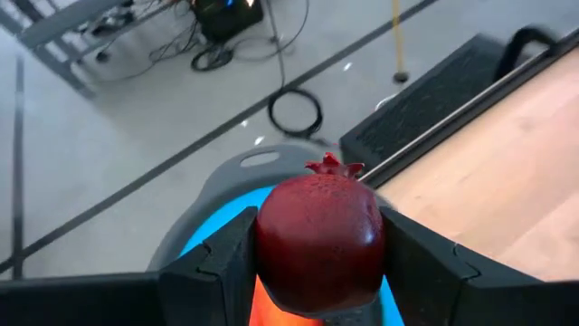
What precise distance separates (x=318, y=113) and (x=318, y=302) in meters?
1.51

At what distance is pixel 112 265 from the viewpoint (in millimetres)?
1445

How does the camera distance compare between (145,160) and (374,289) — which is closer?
(374,289)

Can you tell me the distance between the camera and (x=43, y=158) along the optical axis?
6.570 feet

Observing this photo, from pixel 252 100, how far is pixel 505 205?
1.62 m

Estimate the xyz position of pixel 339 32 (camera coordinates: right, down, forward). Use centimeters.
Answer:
(33.1, -92.4, 201.7)

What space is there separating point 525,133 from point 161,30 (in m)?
2.83

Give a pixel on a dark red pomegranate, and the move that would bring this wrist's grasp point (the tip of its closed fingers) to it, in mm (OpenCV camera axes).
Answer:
(319, 237), offset (-3, 0, -30)

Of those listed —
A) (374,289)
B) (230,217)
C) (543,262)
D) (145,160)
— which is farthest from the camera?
(145,160)

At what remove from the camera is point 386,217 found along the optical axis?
9.5cm

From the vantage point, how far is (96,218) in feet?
5.34

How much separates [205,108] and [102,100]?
94.4cm

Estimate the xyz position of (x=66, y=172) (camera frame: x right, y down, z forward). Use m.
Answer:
(-1.462, 0.043, 1.880)

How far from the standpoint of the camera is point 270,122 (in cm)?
168.1

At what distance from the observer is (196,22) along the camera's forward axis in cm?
236.0

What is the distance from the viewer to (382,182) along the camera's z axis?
0.44m

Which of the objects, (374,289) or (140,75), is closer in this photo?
(374,289)

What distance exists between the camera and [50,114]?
7.452 ft
